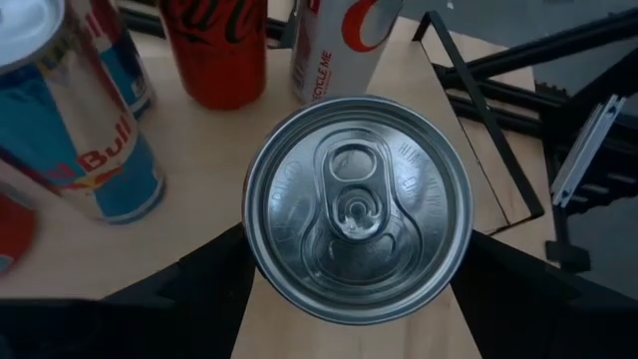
Depth to the Red Bull can at [85, 150], please.

5.2 inches

Quick check: how far is the spot at pixel [303, 164] from the shelf board at [200, 199]?

6.3 inches

Does the shelf board at [200, 199] lie farther from the camera than the spot at pixel [164, 40]? (yes/no)

no

How far off is the Red Bull can at [85, 150] from the spot at pixel [112, 212]?

2.6 inches

Pick the farther one: the spot at pixel [485, 72] or the spot at pixel [112, 212].

the spot at pixel [485, 72]

What distance separates the spot at pixel [251, 116] from the camera?

10.2 inches

